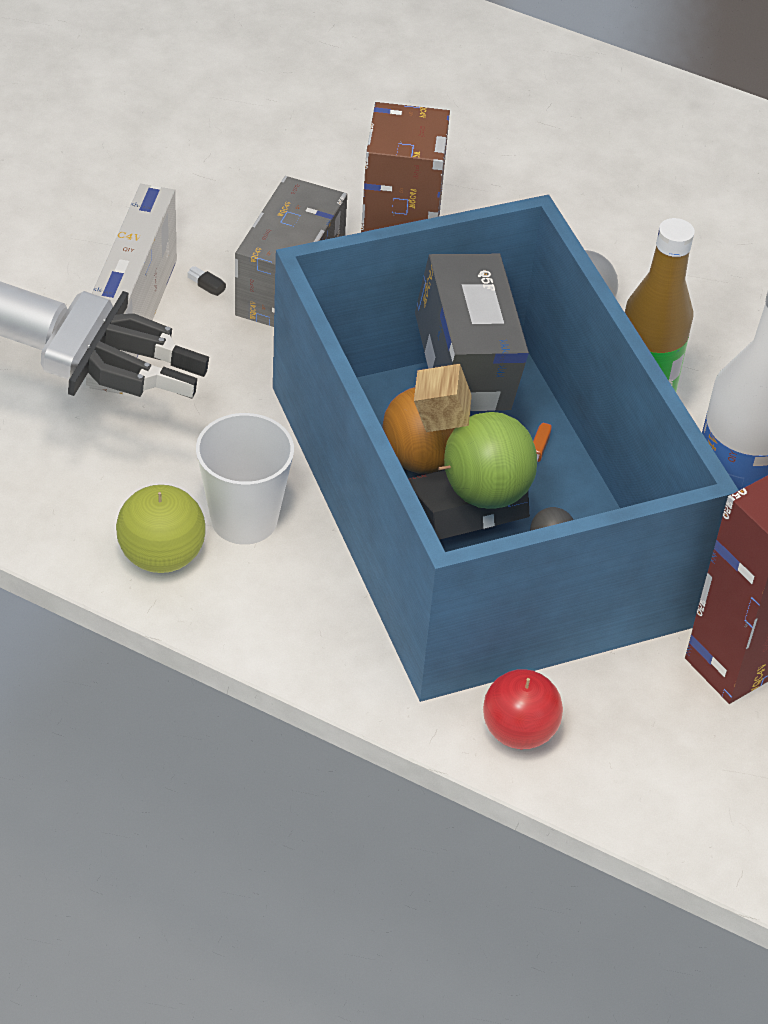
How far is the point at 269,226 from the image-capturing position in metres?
1.968

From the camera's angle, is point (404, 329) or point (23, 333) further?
point (404, 329)

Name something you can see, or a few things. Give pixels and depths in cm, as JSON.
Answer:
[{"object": "box", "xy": [473, 325], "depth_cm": 178.9}, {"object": "plug", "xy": [542, 439], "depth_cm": 189.4}]

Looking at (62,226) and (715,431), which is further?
(62,226)

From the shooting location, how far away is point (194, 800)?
2367 mm

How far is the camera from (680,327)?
1820 millimetres

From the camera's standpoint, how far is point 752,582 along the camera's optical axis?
1.623 meters

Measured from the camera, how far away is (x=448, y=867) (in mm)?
2327

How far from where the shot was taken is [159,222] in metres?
1.948

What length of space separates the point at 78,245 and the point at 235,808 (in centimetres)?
68.5

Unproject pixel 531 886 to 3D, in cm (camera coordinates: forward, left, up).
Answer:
(231.7, -16.4, -41.6)

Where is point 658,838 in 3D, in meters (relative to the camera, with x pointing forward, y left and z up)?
(1.636, -0.215, -0.256)

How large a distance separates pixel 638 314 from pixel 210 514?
1.349 feet

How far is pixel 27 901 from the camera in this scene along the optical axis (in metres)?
2.268

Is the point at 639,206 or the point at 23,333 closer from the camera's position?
the point at 23,333

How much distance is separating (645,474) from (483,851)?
0.700 meters

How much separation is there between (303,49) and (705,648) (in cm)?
91.3

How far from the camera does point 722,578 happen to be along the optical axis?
165.7cm
